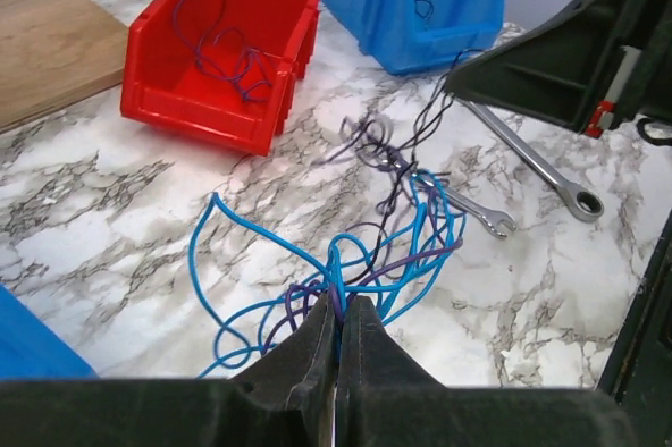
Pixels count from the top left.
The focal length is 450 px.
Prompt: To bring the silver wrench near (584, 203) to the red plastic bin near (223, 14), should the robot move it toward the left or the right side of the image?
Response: left

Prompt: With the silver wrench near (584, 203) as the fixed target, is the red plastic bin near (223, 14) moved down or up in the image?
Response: down

